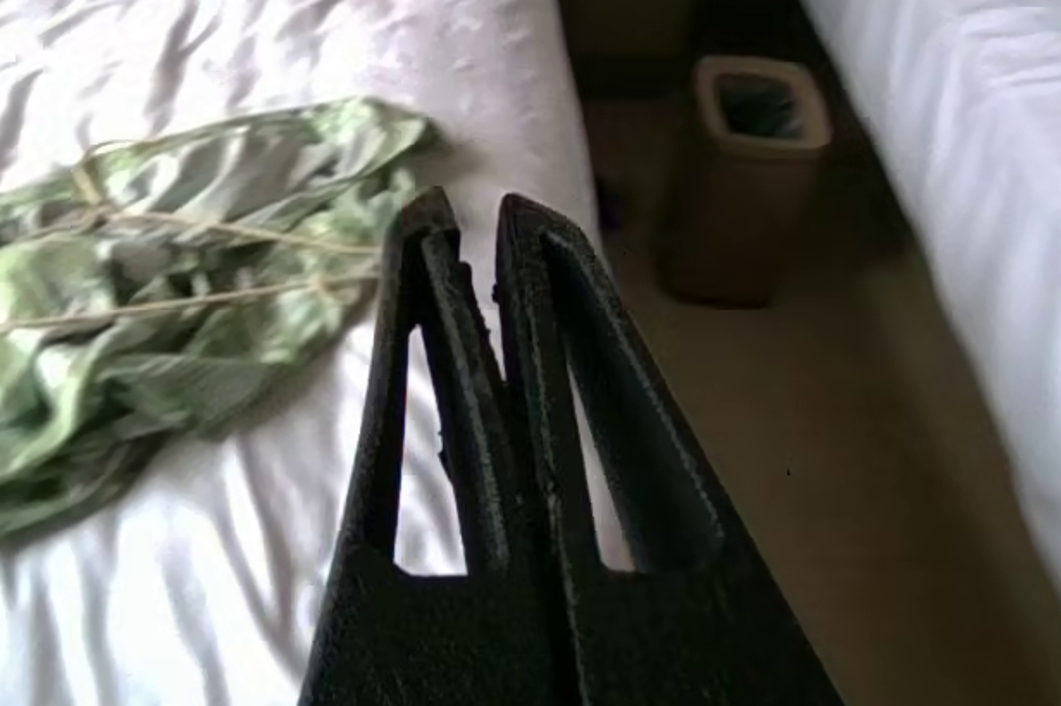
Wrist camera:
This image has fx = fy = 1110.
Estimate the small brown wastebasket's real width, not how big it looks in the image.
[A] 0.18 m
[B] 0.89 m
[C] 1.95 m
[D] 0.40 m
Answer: A
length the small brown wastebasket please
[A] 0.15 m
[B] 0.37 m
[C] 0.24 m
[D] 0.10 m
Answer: B
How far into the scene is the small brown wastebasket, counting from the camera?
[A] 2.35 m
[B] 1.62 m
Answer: B
